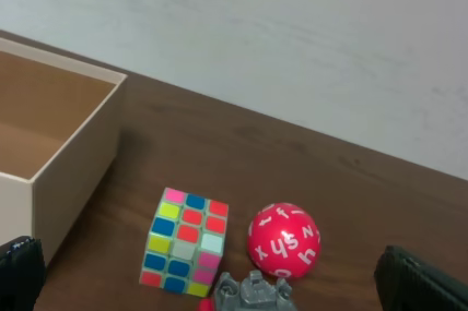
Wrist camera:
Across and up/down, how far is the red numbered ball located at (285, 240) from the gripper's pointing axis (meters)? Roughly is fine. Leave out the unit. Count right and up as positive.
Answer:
(0.06, -0.12)
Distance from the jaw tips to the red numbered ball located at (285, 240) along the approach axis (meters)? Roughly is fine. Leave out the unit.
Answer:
0.15
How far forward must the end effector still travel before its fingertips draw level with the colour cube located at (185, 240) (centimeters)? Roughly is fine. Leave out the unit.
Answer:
13
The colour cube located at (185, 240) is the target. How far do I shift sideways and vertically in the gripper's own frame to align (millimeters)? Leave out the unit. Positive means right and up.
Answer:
(-16, -98)
